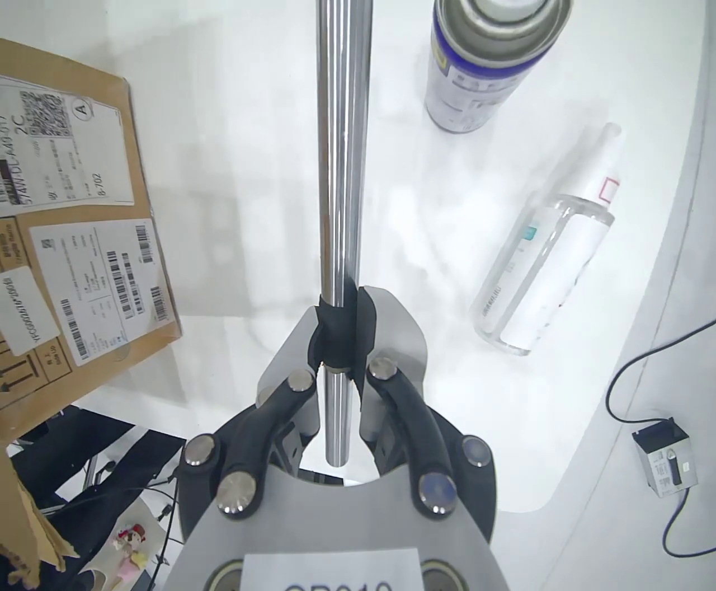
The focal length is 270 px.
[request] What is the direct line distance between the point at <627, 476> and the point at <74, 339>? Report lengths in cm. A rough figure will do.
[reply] Best guess: 135 centimetres.
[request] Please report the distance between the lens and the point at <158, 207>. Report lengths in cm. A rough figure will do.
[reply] The camera is 24 centimetres from the point at <158, 207>.
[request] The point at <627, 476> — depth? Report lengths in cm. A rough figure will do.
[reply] 77 centimetres from the camera.
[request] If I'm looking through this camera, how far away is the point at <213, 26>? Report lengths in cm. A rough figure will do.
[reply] 18 centimetres.
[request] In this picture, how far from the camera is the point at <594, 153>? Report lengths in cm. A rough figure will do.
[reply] Around 14 centimetres.
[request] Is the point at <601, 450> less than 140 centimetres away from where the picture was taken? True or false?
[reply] true
